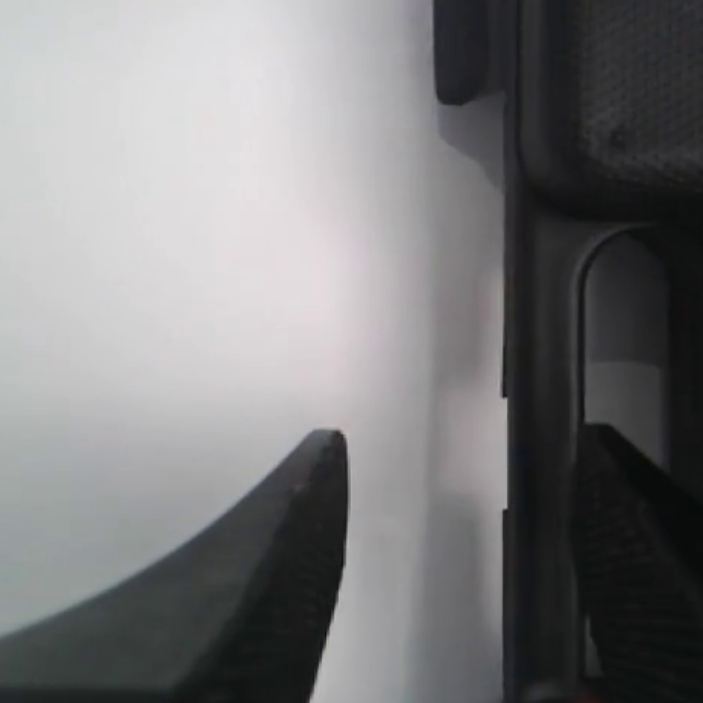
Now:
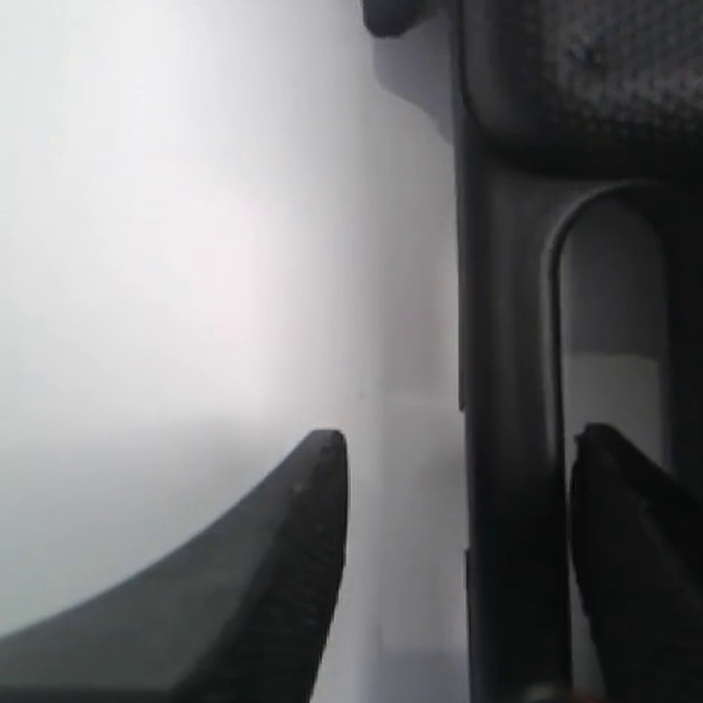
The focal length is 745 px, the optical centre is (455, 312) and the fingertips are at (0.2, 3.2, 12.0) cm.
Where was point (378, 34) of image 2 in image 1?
[445, 103]
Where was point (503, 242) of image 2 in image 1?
[542, 266]
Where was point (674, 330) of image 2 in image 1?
[676, 343]
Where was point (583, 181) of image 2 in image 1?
[605, 222]
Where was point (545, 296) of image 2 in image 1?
[573, 312]
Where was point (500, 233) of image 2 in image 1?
[539, 259]
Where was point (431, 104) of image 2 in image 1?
[484, 158]
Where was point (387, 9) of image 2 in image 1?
[455, 85]
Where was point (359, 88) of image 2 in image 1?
[425, 144]
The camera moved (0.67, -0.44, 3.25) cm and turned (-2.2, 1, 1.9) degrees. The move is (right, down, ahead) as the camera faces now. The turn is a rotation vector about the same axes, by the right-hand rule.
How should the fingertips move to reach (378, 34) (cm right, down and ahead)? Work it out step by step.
Match in image 1: (445, 103)
Lens distortion: small
Without the rotation = (445, 103) rotated by (2.2, -1, -1.9) degrees = (424, 72)
Disparity in x = 424 - 378 = 46 px
Pixels from centre = 424 - 455 = -31 px
Depth = (focal length * move right - pixels from centre * move ahead) / disparity = (745 * 0.67 - (-31) * 3.25) / 46 = (499.15 - (-100.75)) / 46 = 599.9 / 46 = 13.0 cm
Right of the camera = (x - centre x) * depth / focal length = (378 - 455) * 13.0 / 745 = -1.3 cm
Down from the camera = (y - centre y) * depth / focal length = (34 - 312) * 13.0 / 745 = -4.9 cm
From the fingertips = (right, down, depth) - fingertips = (-1.3, -4.9, 13.0) - (0.2, 3.2, 12.0) = (-1.5, -8.1, 1.0) cm
Between the fingers? no
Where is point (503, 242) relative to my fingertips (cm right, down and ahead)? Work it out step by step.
Match in image 1: (542, 266)
Lens distortion: small
Without the rotation = (542, 266) rotated by (2.2, -1, -1.9) degrees = (527, 235)
Disparity in x = 527 - 503 = 24 px
Pixels from centre = 527 - 455 = 72 px
Depth = (focal length * move right - pixels from centre * move ahead) / disparity = (745 * 0.67 - 72 * 3.25) / 24 = (499.15 - 234) / 24 = 265.15 / 24 = 11.0 cm
Right of the camera = (x - centre x) * depth / focal length = (503 - 455) * 11.0 / 745 = 0.7 cm
Down from the camera = (y - centre y) * depth / focal length = (242 - 312) * 11.0 / 745 = -1.0 cm
From the fingertips = (right, down, depth) - fingertips = (0.7, -1.0, 11.0) - (0.2, 3.2, 12.0) = (0.5, -4.2, -1.0) cm
Between the fingers? no
